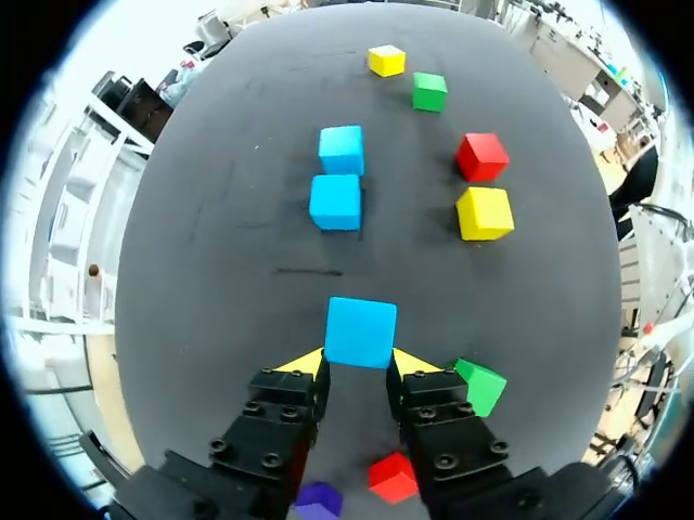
the point at 179,189 distance to camera = 19.7 centimetres.
dist the gripped blue cube at pixel 360,333 to the red cube at pixel 479,157 = 15.0 centimetres.
extra camera distance the green cube at pixel 431,91 compared to the gripped blue cube at pixel 360,333 = 6.6 centimetres.
